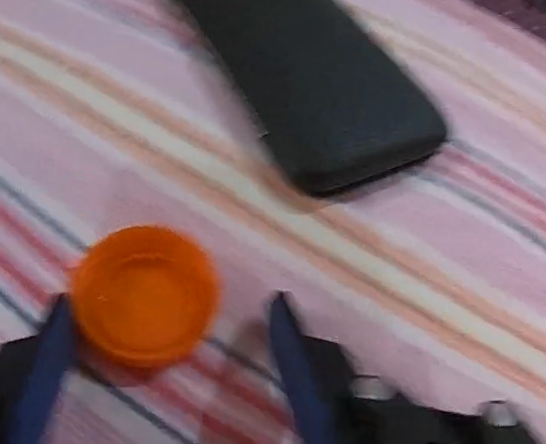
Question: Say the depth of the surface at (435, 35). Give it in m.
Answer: Approx. 0.235 m

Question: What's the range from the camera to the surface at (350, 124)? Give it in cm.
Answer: Approx. 17.2 cm

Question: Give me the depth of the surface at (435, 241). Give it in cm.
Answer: Approx. 16.3 cm

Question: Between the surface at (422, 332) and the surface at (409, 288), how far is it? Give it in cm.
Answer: Approx. 1.6 cm

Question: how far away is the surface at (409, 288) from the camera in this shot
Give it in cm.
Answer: Approx. 15.0 cm

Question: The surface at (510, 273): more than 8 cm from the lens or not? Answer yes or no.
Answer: Yes

